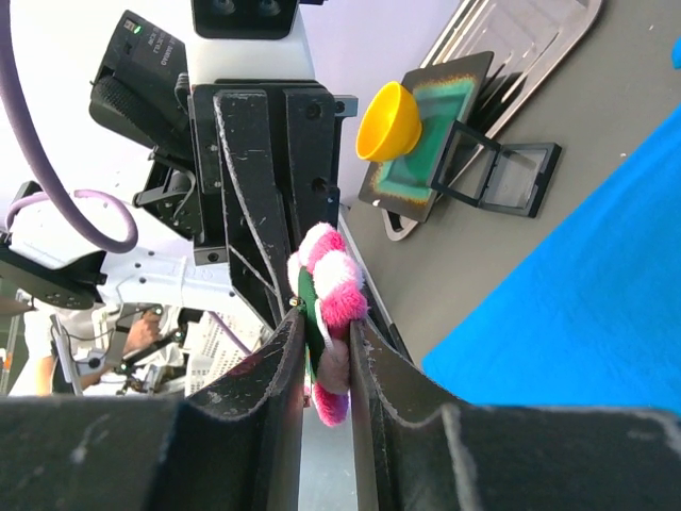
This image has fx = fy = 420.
The horizontal direction the blue cloth at column 580, row 327 must move in the image to reach the orange round cup is left.
The blue cloth at column 580, row 327 is the target; the vertical direction the orange round cup needs to travel in the image is down.
Against the blue cloth at column 580, row 327, in depth from the camera, the orange round cup is farther.
